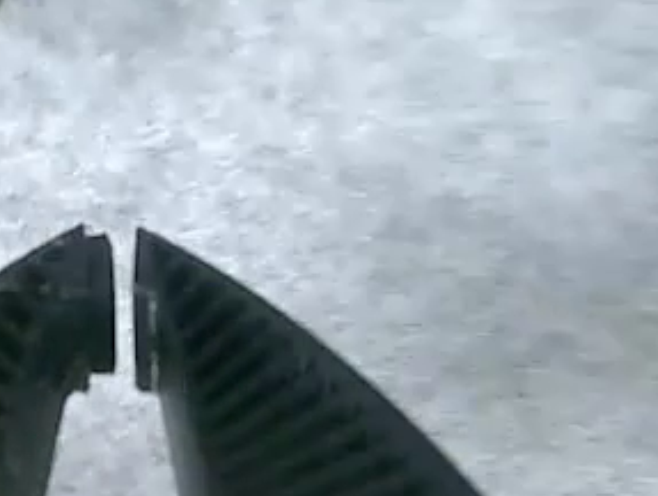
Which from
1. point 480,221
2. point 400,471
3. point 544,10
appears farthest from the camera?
point 480,221

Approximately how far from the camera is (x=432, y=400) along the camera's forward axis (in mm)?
225

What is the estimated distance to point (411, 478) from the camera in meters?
0.10

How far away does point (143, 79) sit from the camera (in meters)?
0.17

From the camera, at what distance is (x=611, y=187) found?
7.49 inches

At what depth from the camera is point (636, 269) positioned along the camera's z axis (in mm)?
202

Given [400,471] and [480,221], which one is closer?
[400,471]

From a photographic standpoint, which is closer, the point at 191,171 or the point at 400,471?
the point at 400,471

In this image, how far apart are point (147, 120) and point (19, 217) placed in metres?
0.04

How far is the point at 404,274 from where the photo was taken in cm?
20.3

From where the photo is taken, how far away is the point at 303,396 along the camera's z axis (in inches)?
4.15

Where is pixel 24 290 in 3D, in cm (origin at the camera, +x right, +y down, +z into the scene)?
(-3.5, 0.5, 11.8)

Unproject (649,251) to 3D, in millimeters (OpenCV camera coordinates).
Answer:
(57, 0, 200)

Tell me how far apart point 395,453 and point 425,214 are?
9.9 centimetres

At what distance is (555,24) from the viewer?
0.17 meters

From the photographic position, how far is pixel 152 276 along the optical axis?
0.13 meters

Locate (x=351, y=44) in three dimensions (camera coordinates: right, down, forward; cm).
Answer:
(0.4, -3.3, 17.1)

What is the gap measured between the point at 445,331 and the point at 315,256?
31mm

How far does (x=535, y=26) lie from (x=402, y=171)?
34mm

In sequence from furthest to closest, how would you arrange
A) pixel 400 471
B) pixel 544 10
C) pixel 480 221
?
pixel 480 221 > pixel 544 10 > pixel 400 471

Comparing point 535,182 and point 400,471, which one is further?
point 535,182

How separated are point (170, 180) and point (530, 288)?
0.231 ft

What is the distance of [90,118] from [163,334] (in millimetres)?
73
